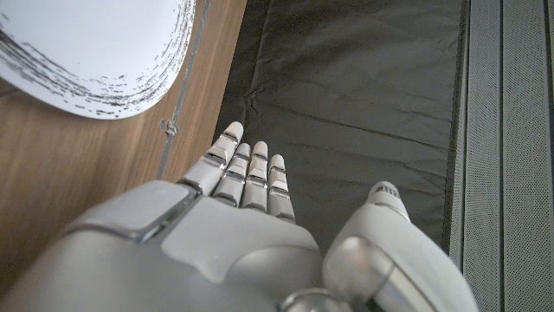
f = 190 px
**Question:** Between the surface at 507,138 and the surface at 358,186, which is further from where the shot was taken?
**Answer:** the surface at 507,138

**Question:** If I'm looking through this camera, how far away is the plate at 95,53? Roughly is fine.
**Answer:** 143 mm

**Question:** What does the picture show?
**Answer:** A robotic hand reaches over a dark sheet, beside a wooden surface with a white plate that has black brush-like marks near its rim.

**Question:** need distance the surface at 81,180 to the plate at 95,53
Roughly is fine.
**Answer:** 93 mm

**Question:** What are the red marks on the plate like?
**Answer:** The marks are black, not red.

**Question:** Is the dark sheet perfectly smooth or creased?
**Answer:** The dark sheet is creased.

